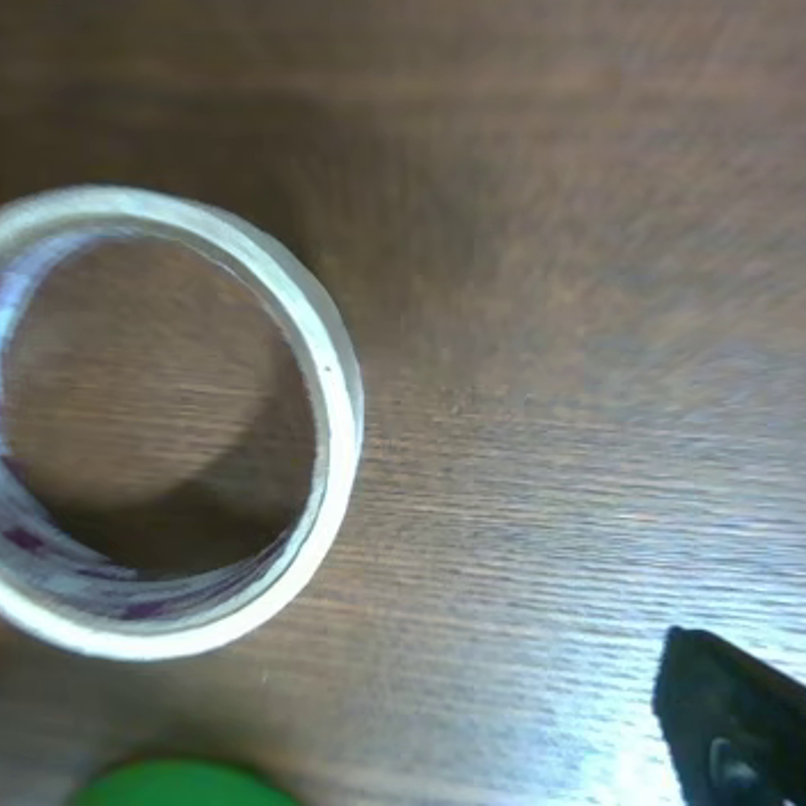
With respect to the gripper, is the white tape roll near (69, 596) located on the left or on the right?
[A] left
[B] right
A
In the direction the gripper is pointing, how far off is the white tape roll?
[A] 9.4 centimeters
[B] 5.4 centimeters
B
